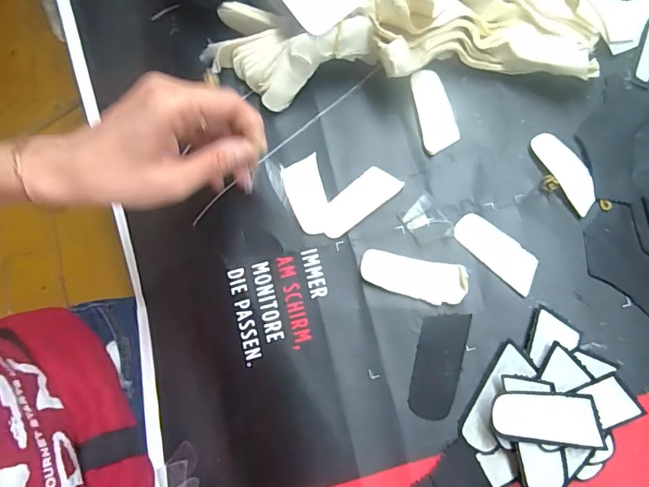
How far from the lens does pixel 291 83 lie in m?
0.360

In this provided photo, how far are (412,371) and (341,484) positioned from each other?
0.285 feet

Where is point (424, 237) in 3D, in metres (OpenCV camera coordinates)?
(0.076, -0.005, 0.343)

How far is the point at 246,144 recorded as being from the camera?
0.315 metres

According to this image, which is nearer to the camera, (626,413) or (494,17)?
(626,413)

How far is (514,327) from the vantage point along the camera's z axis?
1.053ft

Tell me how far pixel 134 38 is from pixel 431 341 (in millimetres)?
384

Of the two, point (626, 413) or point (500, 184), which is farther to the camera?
point (500, 184)

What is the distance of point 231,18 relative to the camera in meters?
0.382

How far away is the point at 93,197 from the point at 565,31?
1.176 ft

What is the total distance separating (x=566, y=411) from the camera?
0.286 metres

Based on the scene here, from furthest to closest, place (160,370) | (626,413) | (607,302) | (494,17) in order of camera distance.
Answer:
1. (160,370)
2. (494,17)
3. (607,302)
4. (626,413)

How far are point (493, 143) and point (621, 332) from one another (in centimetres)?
16.7

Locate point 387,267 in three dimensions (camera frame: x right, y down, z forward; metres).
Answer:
(0.047, 0.017, 0.336)

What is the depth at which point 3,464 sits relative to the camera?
0.857 ft

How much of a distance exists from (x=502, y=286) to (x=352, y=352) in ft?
0.389

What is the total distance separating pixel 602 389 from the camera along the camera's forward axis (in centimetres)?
28.8

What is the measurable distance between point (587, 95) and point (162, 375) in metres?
0.423

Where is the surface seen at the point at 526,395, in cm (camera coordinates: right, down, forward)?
(13.1, 9.8, 29.0)

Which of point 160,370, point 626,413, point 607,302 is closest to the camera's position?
point 626,413

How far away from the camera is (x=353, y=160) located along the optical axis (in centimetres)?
35.8

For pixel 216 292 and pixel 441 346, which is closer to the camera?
pixel 441 346

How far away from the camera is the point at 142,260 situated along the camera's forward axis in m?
0.428
